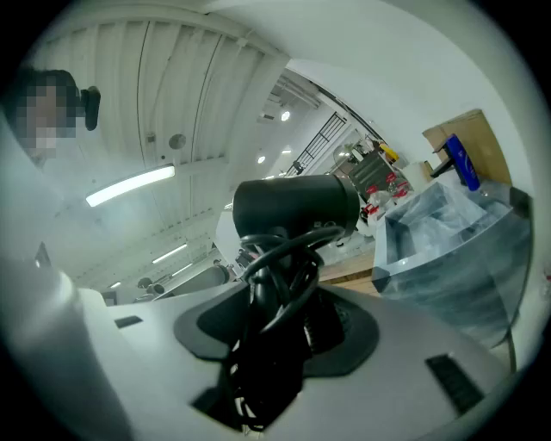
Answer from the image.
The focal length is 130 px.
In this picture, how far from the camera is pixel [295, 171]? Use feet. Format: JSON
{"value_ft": 21.6}

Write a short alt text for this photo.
A fisheye view of a bright indoor workspace with a black cylindrical device and dangling cables in the center.

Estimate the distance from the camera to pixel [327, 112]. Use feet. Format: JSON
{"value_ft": 14.7}

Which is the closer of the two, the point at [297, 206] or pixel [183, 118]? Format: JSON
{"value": "point at [297, 206]"}

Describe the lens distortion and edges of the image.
Strong fisheye distortion with dark, rounded corners.

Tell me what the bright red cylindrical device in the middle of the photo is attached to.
The cylindrical device in the middle is black, not red.

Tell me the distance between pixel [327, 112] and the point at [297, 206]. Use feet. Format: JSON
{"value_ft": 21.9}

